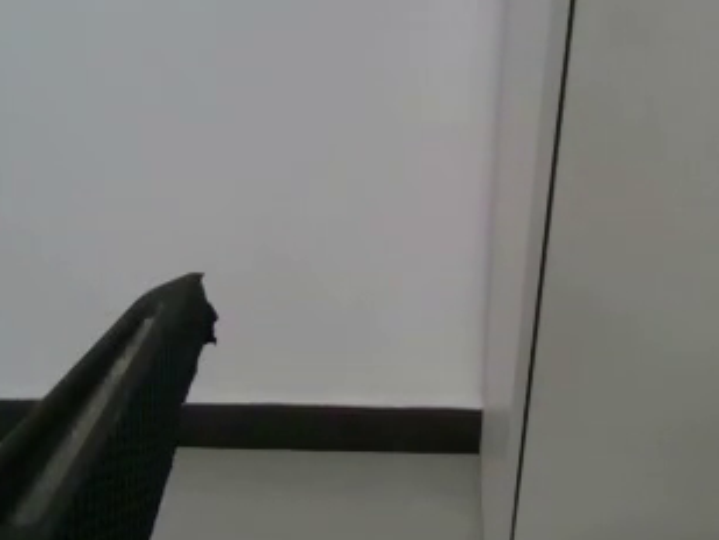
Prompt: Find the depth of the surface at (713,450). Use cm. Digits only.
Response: 49.5

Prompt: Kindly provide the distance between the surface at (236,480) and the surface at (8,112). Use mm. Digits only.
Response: 414

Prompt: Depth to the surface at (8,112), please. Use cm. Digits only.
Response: 68.0

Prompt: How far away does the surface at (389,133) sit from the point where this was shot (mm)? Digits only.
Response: 655

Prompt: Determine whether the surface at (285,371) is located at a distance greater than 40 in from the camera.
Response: no

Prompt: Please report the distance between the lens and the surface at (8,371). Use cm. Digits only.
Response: 81.9

